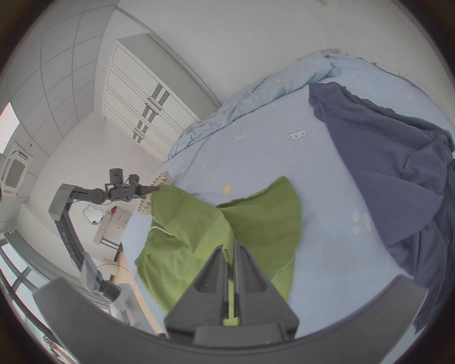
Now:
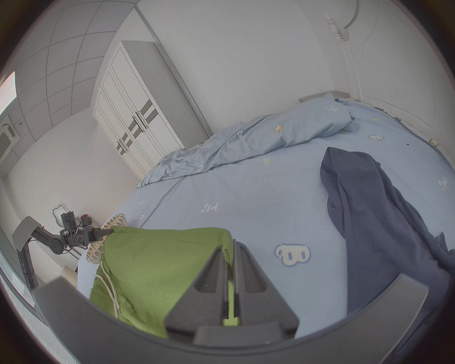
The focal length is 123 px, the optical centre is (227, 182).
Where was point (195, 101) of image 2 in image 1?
[200, 77]
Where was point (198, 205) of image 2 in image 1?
[231, 140]
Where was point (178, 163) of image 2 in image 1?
[202, 127]
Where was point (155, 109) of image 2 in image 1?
[166, 91]
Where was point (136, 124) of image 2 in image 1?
[150, 109]
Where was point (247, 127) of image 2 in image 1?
[254, 86]
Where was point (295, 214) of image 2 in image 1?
[296, 121]
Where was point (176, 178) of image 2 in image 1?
[203, 138]
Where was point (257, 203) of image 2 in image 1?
[272, 124]
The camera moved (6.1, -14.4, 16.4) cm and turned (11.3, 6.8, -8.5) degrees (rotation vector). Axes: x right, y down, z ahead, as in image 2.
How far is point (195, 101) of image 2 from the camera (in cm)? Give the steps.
Same point in image 1: (200, 77)
Lens distortion: too large to triangulate
Depth by eye ~ 135.6 cm
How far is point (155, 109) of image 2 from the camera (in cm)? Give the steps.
Same point in image 1: (166, 91)
Lens distortion: too large to triangulate
Depth by eye ~ 102.6 cm
